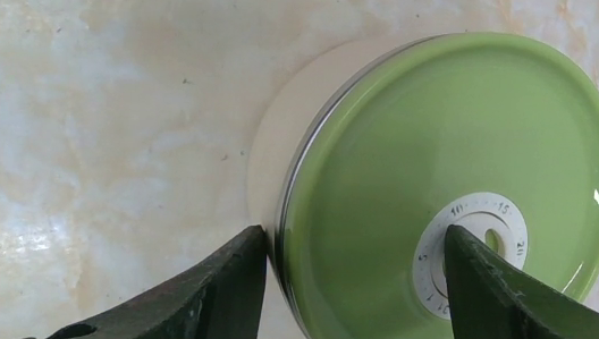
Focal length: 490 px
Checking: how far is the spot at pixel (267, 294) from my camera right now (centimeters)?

20.9

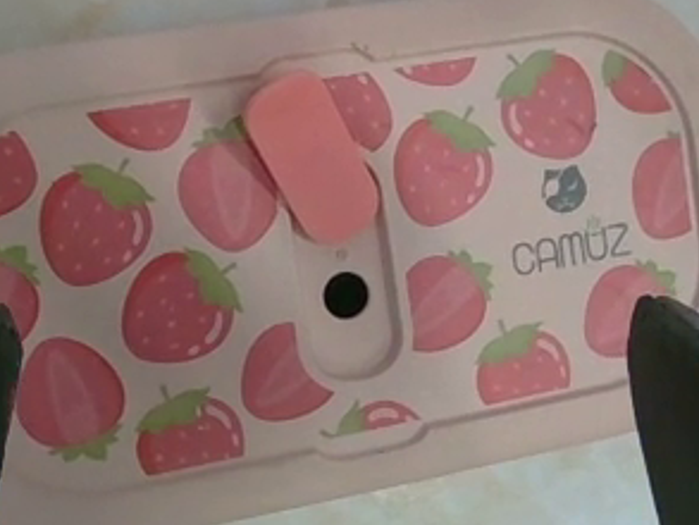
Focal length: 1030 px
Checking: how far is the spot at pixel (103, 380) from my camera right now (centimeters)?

20.9

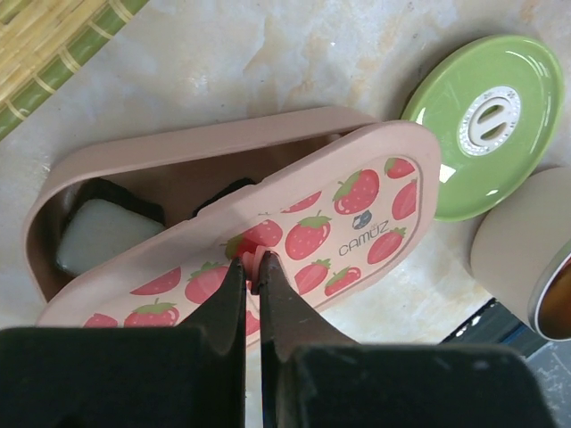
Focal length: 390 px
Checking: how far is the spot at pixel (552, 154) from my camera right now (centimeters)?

29.4

